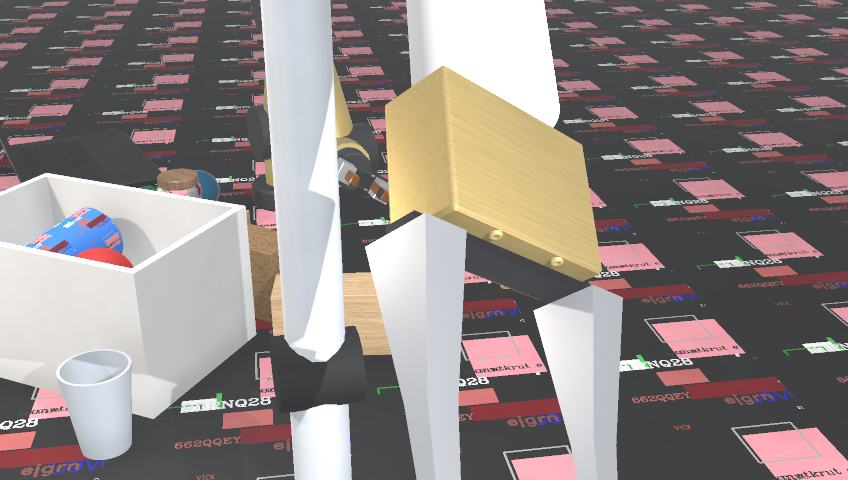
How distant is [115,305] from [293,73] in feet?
1.374

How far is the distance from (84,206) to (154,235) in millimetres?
107

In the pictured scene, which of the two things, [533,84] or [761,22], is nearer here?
[533,84]

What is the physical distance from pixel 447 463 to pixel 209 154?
1.616 meters

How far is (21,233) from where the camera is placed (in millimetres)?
1191

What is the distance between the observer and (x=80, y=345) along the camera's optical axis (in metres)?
1.019

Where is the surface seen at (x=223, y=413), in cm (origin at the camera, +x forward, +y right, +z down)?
(102.5, -21.4, 18.5)

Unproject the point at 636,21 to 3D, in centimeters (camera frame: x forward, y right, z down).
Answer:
(305.5, 67.6, -69.5)

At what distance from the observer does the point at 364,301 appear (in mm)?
1108

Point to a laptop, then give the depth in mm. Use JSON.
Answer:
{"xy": [84, 159], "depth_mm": 1771}

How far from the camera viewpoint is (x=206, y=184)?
1.531 meters

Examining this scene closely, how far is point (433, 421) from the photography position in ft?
0.962

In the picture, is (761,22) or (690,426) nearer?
(690,426)

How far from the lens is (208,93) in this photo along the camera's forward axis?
225.4 cm

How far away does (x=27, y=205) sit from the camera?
3.916ft

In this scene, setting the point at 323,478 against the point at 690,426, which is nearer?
the point at 323,478

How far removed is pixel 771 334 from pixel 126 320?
75.7cm

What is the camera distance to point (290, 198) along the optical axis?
0.709 m
